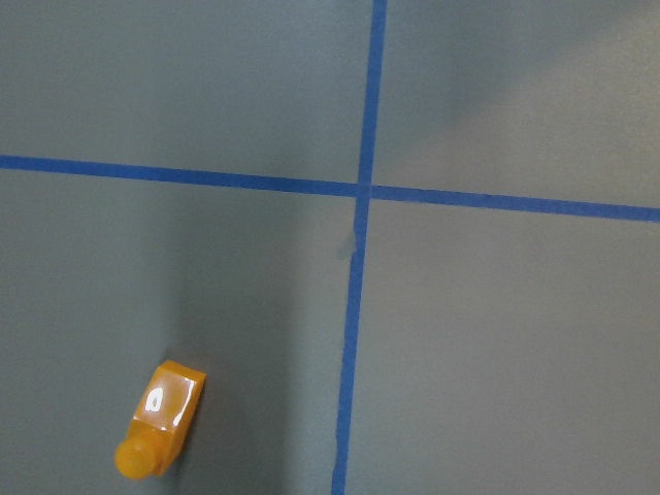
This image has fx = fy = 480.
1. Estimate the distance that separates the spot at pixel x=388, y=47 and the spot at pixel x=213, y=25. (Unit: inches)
5.0 in
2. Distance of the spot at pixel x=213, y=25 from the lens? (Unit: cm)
34.3 cm
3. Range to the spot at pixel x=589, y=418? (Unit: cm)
33.7 cm
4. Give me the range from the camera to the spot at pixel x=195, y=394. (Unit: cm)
33.2 cm
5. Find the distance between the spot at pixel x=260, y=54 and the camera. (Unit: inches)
13.5 in
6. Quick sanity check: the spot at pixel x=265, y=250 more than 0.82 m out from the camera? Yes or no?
no
